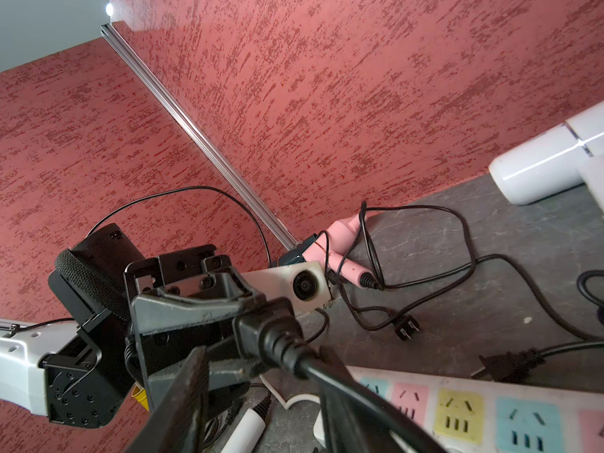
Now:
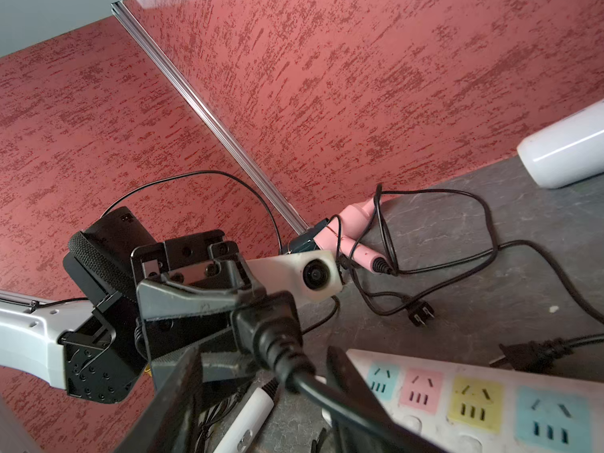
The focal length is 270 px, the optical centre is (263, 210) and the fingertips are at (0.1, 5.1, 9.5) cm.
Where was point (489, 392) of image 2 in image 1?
[471, 404]
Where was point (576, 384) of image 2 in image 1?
[548, 392]
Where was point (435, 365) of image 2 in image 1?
[421, 379]
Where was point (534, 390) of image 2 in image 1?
[511, 400]
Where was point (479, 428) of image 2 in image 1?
[463, 440]
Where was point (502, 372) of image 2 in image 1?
[483, 383]
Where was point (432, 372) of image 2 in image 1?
[418, 385]
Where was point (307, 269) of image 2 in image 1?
[297, 280]
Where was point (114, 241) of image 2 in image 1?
[102, 258]
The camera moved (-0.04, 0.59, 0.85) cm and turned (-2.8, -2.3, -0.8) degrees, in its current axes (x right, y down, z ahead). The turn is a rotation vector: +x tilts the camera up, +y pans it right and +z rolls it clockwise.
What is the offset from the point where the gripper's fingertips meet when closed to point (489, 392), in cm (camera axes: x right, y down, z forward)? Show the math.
Match in image 1: (471, 404)
Lens distortion: small
With the camera's turn undone = (471, 404) rotated by (2.8, 2.3, 0.8) degrees = (479, 393)
Parallax in x = 479 - 489 = -10 px
Pixels from centre = 479 - 263 = 216 px
Depth = (focal length × move right - pixels from centre × move ahead) / parallax = (270 × (-0.04) - 216 × 0.85) / (-10) = (-10.8 - 183.6) / (-10) = -194.4 / (-10) = 19.4 cm
Right of the camera ≈ 16.3 cm
Down from the camera ≈ 12.2 cm
From the fingertips = (right, down, depth) - fingertips = (16.3, 12.2, 19.4) - (0.1, 5.1, 9.5) = (16.2, 7.1, 9.9) cm
Between the fingers? no
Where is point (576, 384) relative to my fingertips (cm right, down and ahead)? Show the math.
Match in image 1: (548, 392)
Lens distortion: small
With the camera's turn undone = (548, 392) rotated by (2.8, 2.3, 0.8) degrees = (560, 385)
Parallax in x = 560 - 576 = -16 px
Pixels from centre = 560 - 263 = 297 px
Depth = (focal length × move right - pixels from centre × move ahead) / parallax = (270 × (-0.04) - 297 × 0.85) / (-16) = (-10.8 - 252.45) / (-16) = -263.25 / (-16) = 16.5 cm
Right of the camera ≈ 19.1 cm
Down from the camera ≈ 10.0 cm
From the fingertips = (right, down, depth) - fingertips = (19.1, 10.0, 16.5) - (0.1, 5.1, 9.5) = (19.0, 4.9, 7.0) cm
Between the fingers? no
